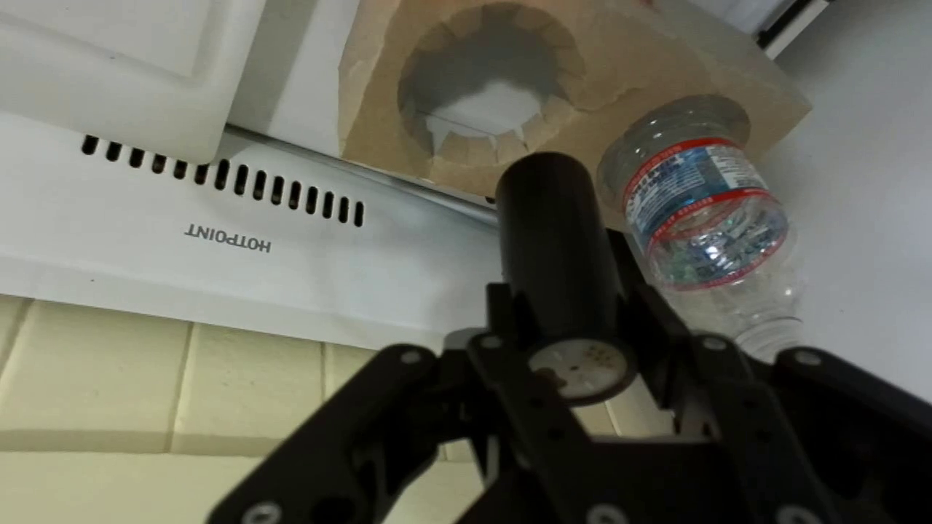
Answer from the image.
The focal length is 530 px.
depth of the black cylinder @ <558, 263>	16.2 centimetres.
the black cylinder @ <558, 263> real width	3.5 centimetres.
